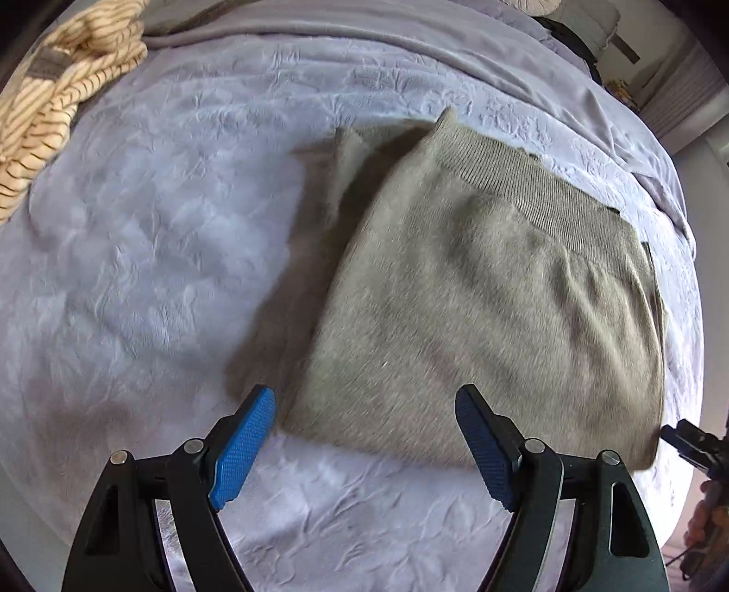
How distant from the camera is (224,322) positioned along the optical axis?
0.169 metres

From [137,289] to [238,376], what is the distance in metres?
0.103

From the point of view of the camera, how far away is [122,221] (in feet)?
0.531

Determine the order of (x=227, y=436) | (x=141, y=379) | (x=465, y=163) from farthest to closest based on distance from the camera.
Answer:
(x=465, y=163) > (x=141, y=379) > (x=227, y=436)

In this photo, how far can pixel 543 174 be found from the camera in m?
0.221

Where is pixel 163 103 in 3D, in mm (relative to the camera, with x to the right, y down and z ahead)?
(-225, -224, 205)

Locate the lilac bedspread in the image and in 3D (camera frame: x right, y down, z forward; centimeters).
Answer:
[154, 227], at (-15.8, -5.4, 16.8)

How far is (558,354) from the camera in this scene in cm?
18.0

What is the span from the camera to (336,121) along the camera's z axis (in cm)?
22.0

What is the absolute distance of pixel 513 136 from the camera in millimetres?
241

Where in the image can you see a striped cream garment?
[53,98]

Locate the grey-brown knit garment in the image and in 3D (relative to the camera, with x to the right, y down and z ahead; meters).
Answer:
[493, 292], at (0.089, -0.003, 0.184)

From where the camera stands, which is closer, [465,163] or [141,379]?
[141,379]

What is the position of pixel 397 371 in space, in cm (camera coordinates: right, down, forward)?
(1.9, 4.3, 15.8)

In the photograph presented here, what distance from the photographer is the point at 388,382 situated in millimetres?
155

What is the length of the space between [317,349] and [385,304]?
48 mm

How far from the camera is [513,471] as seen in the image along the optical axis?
61mm

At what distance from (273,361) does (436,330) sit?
0.103 m

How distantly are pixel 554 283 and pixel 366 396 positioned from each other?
177 mm

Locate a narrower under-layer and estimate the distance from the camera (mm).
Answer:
(344,181), 195 mm

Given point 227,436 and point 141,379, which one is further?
point 141,379
